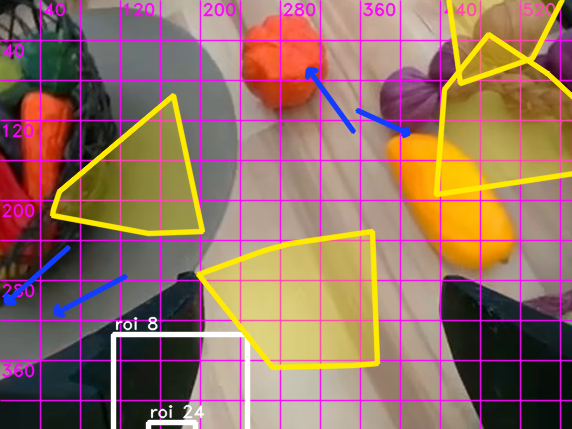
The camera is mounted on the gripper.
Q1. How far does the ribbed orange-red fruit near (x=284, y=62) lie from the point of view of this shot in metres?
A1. 0.369 metres

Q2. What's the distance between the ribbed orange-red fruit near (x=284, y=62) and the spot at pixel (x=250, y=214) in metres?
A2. 0.130 metres

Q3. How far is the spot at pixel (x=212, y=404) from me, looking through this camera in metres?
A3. 0.360 metres

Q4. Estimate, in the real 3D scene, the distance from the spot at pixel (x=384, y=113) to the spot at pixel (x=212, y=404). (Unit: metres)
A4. 0.269 metres

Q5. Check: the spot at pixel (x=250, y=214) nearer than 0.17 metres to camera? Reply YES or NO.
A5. NO

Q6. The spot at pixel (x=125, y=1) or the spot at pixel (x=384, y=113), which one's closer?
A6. The spot at pixel (x=384, y=113)

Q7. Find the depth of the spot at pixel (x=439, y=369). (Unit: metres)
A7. 0.331 metres

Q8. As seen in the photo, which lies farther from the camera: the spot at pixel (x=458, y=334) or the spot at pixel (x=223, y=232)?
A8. The spot at pixel (x=223, y=232)

